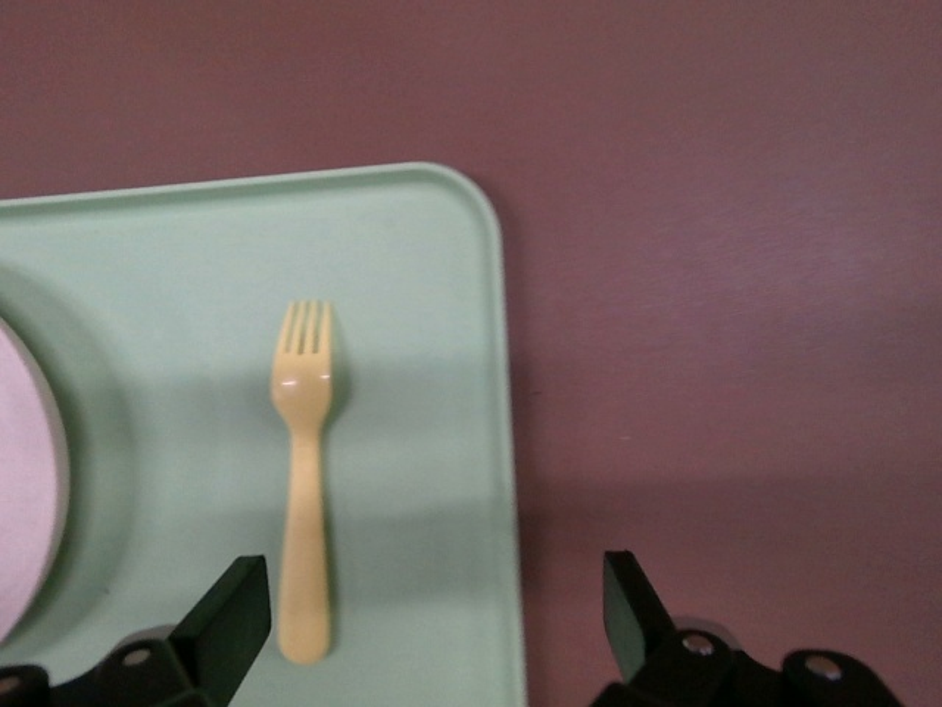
gripper tip distance to the plate at [34, 455]: 199 mm.
the tray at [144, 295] camera depth: 251 mm.
wrist-cam TCP alignment to the tray: Left by 135 mm, up by 76 mm.
the fork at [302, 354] left-right relation to gripper: Left.
TCP vertical move in camera frame for the fork: Up.
distance camera to the fork: 236 mm.
